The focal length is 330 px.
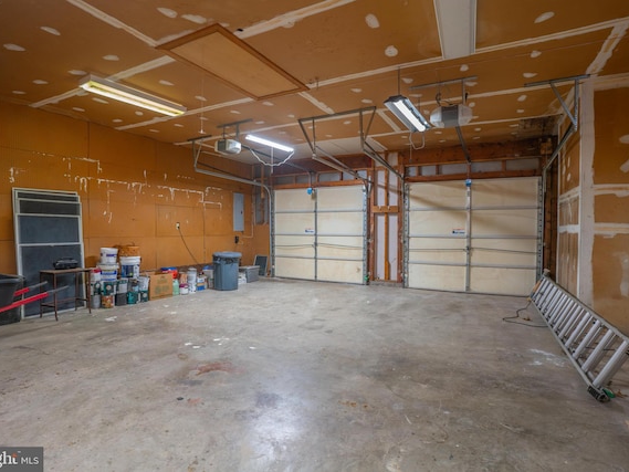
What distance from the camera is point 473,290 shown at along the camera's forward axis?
7292 mm

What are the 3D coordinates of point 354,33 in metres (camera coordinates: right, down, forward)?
(0.38, -1.93, 3.12)

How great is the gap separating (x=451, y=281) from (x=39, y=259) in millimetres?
7870

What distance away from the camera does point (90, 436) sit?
2.21m

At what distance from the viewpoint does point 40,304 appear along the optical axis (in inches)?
204

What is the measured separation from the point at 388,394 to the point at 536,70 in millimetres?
3978

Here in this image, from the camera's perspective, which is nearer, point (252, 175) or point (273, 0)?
point (273, 0)

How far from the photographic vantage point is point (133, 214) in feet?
22.0

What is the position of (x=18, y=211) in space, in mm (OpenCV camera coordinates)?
(-4447, -366, 5008)

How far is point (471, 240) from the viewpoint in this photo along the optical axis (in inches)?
289

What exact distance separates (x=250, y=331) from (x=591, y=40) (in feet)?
16.4

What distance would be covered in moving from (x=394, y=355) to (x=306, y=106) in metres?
3.76

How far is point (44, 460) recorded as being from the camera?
6.51ft

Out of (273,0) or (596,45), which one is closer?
(273,0)

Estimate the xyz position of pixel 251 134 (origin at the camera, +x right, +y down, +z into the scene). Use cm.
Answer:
(-120, -194, 628)

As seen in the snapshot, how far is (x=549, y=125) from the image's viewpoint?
5922 millimetres

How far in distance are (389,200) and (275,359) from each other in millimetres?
5775

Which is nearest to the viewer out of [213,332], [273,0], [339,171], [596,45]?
[273,0]

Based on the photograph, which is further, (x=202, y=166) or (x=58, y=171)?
(x=202, y=166)

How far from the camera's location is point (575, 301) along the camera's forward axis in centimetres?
394

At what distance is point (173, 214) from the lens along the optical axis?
294 inches

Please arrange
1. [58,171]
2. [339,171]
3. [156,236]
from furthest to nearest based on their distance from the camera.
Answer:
[339,171]
[156,236]
[58,171]

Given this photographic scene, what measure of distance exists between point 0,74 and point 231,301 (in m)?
4.56
